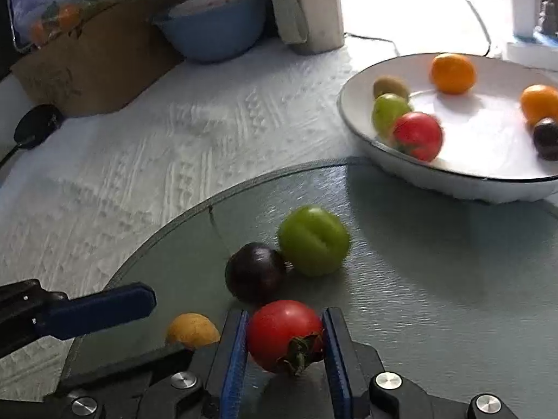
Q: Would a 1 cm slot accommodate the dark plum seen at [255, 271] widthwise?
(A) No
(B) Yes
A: A
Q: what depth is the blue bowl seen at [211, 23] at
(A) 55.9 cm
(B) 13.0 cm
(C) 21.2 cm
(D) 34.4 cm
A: D
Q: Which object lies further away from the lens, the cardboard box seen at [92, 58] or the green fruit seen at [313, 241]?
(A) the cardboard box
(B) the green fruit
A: A
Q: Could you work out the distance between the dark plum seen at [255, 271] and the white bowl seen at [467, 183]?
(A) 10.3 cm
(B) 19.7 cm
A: A
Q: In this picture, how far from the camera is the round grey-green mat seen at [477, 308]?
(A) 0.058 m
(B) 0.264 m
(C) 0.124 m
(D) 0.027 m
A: C
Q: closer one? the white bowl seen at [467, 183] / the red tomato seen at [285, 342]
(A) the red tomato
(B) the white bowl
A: A
